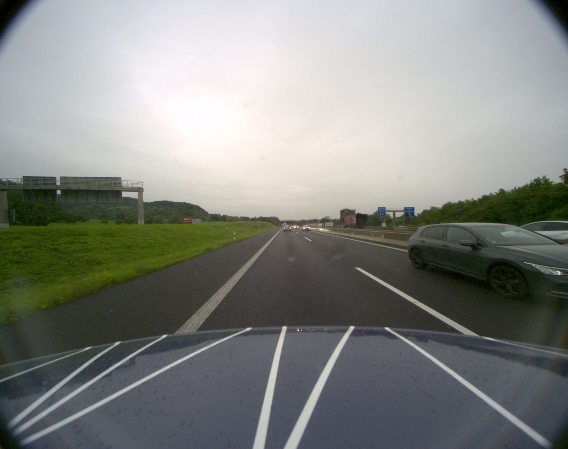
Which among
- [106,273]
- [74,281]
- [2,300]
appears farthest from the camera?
[106,273]

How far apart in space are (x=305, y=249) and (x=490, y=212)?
66.0 meters

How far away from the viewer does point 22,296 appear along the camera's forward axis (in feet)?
18.0

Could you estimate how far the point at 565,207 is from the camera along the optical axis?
122ft

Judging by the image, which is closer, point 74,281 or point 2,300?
point 2,300

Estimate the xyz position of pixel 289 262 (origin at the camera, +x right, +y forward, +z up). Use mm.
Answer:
(185, 8845, -1594)

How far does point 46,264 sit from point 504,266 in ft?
47.5

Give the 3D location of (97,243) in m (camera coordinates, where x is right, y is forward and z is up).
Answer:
(-11.02, 11.69, -1.00)

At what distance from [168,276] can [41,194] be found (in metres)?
43.1

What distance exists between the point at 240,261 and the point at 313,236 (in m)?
18.1

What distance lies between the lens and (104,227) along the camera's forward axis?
1723cm

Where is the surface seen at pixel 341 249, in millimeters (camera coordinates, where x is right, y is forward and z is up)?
(3581, 12608, -1449)

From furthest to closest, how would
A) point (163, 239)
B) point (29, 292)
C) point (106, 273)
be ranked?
point (163, 239) > point (106, 273) > point (29, 292)

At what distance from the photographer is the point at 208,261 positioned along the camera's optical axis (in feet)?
32.4

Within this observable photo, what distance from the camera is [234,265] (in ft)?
27.9

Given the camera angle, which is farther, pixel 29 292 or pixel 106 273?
pixel 106 273

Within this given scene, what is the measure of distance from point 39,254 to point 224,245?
9.61 meters

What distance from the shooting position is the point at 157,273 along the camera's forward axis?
758 cm

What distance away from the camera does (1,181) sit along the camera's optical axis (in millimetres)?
29963

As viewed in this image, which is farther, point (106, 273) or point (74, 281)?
point (106, 273)

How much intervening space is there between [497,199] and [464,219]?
49.2 feet

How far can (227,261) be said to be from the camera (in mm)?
9615

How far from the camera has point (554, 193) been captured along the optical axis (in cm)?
3852
